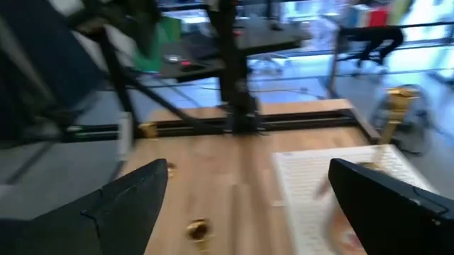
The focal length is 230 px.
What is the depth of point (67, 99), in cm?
265.4
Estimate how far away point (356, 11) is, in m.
1.99
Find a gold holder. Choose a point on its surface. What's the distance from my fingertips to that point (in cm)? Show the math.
Where the fingertips would meet: at (253, 166), depth ≈ 10.9 cm
Gold holder: at (197, 229), depth ≈ 29.2 cm
Ahead = object depth − fingertip depth = 29.2 − 10.9 = 18.3 cm
Right of the fingertips ≈ -5.4 cm
Down from the fingertips ≈ 11.3 cm
Total distance = √(ahead² + right² + down²) = √(18.3² + (-5.4)² + 11.3²) = 22.2 cm
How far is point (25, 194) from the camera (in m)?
1.72
